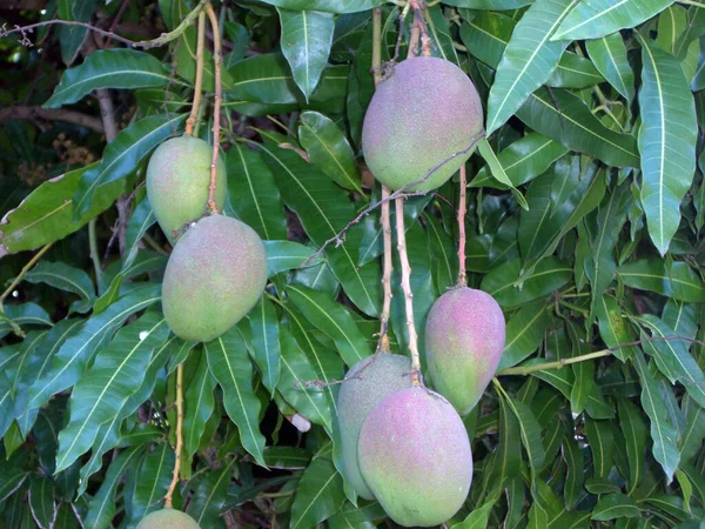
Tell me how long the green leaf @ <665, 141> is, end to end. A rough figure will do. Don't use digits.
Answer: seven inches
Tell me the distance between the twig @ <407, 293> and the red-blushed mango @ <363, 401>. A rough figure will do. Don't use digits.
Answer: four inches
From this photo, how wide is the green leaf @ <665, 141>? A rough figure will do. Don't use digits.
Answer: two inches
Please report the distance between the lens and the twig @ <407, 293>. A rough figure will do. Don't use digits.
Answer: forty-five inches
